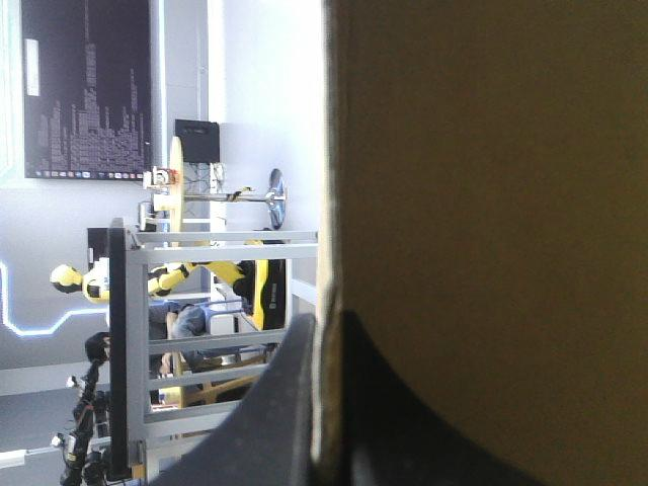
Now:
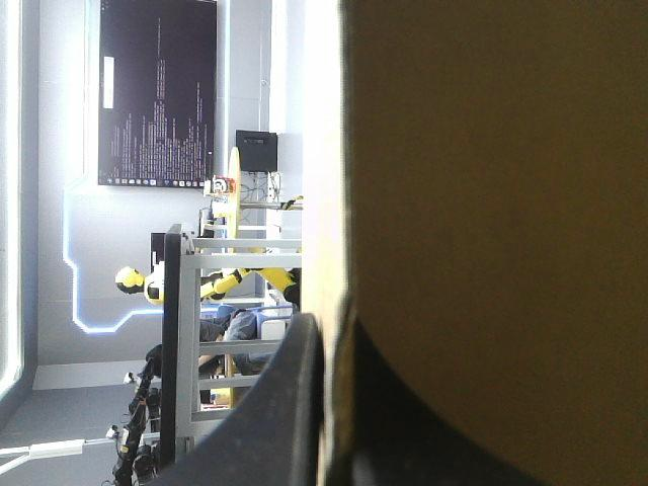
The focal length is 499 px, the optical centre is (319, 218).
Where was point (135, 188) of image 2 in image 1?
[67, 181]
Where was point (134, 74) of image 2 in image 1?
[60, 59]
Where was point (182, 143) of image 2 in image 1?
[117, 133]
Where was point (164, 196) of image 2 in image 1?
[99, 189]
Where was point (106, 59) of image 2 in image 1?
[29, 42]
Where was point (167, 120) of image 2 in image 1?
[99, 109]
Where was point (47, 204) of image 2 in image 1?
out of view
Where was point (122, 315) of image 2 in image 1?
[58, 316]
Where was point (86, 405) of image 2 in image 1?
[23, 412]
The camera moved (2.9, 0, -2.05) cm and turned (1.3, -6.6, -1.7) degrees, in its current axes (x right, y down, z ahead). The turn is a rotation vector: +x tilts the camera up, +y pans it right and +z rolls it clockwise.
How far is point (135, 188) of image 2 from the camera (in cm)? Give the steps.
In image 1: (67, 181)
Lens distortion: small
With the camera's turn undone = (67, 181) rotated by (-1.3, 6.6, 1.7) degrees = (137, 188)
Disparity in x = 137 - 135 = 2 px, too small to triangulate
Depth by eye: about 383.7 cm
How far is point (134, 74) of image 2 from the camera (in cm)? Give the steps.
In image 1: (60, 59)
Lens distortion: small
With the camera's turn undone = (60, 59) rotated by (-1.3, 6.6, 1.7) degrees = (135, 73)
Disparity in x = 135 - 134 = 1 px, too small to triangulate
Depth by eye: about 373.6 cm
